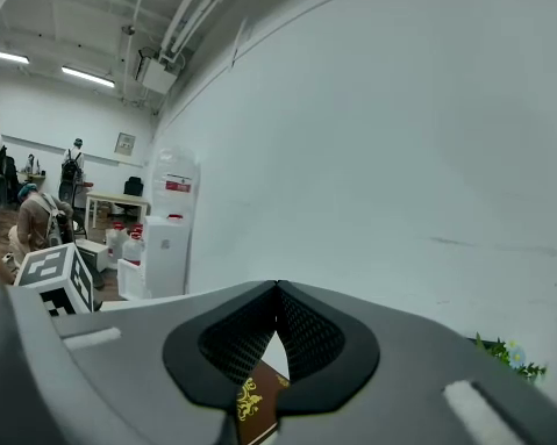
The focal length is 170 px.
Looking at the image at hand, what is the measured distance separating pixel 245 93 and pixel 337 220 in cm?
87.9

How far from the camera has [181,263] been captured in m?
1.110

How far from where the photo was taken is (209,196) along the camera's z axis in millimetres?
985

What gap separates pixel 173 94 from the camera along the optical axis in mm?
2544

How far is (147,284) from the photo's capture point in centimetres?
96.3

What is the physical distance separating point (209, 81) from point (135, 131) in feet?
12.571

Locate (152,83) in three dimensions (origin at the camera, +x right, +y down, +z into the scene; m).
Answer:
(-2.149, -2.269, 2.025)

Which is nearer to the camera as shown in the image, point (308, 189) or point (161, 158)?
point (308, 189)

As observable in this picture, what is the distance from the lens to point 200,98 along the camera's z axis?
1359 millimetres

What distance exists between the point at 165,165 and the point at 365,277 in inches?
46.71

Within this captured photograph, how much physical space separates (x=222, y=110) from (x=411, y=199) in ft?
3.807

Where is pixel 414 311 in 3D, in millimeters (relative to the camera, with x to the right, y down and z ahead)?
(313, 218, 334)

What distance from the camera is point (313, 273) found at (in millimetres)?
521

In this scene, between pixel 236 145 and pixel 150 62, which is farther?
pixel 150 62

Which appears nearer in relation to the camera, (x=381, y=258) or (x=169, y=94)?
(x=381, y=258)

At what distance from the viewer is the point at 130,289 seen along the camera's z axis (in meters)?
1.266

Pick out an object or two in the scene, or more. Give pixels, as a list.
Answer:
- book (251, 400)

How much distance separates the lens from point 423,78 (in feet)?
0.977
